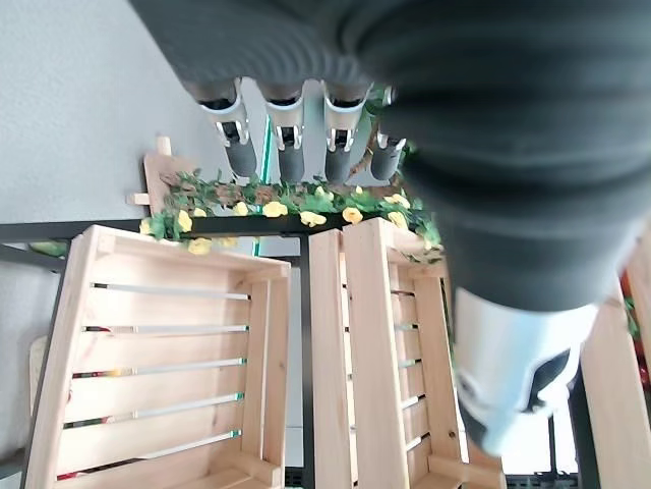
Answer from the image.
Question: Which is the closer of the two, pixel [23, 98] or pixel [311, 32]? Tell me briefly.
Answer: Of pixel [23, 98] and pixel [311, 32], the one in front from the camera's view is pixel [311, 32].

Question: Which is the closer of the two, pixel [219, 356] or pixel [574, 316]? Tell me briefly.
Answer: Of pixel [219, 356] and pixel [574, 316], the one in front from the camera's view is pixel [574, 316].

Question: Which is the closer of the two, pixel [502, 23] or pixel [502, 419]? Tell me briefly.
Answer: Of pixel [502, 23] and pixel [502, 419], the one in front from the camera's view is pixel [502, 23].

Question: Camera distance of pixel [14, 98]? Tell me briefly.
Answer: The camera sees pixel [14, 98] at a depth of 31.4 inches.

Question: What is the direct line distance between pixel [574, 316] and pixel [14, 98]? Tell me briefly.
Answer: Pixel [574, 316] and pixel [14, 98] sit about 47.5 inches from each other.

